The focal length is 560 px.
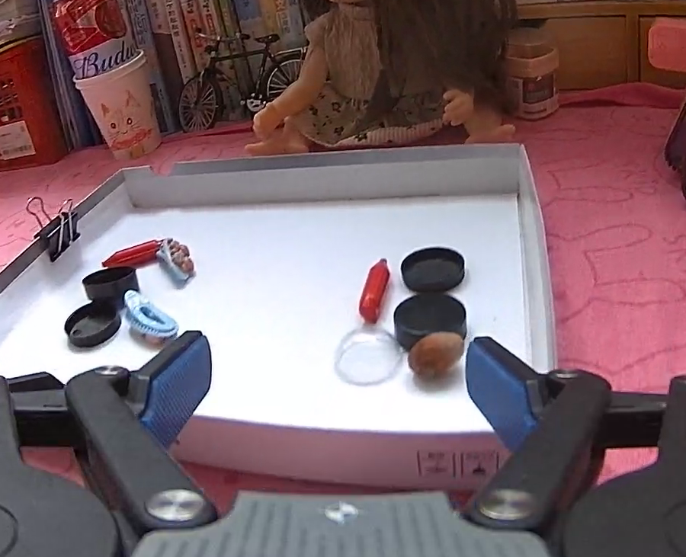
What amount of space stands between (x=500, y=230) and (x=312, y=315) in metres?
0.12

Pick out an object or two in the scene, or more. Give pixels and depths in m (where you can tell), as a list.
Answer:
- clear disc (367, 358)
- white shallow box (533, 223): 0.274 m
- brown nut (436, 353): 0.231 m
- red clip (375, 289): 0.285 m

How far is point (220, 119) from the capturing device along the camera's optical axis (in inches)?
22.07

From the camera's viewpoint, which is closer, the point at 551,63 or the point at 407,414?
the point at 407,414

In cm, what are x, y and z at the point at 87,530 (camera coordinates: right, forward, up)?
(-2.7, 5.2, -2.8)

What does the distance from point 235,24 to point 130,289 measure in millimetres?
362

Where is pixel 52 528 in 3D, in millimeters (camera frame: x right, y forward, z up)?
(-31, 51, -28)

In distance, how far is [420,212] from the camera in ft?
1.16

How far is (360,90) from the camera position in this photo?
457 mm

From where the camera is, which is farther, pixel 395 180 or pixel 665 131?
pixel 665 131

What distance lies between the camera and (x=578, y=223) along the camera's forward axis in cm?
31.8

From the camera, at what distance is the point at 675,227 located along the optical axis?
0.966 ft

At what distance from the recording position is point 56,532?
0.05 meters

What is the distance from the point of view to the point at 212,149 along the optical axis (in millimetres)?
526

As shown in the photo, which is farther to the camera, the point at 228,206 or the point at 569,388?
the point at 228,206

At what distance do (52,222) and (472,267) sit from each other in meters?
0.27

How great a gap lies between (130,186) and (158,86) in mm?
208

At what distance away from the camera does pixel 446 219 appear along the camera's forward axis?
1.123 feet
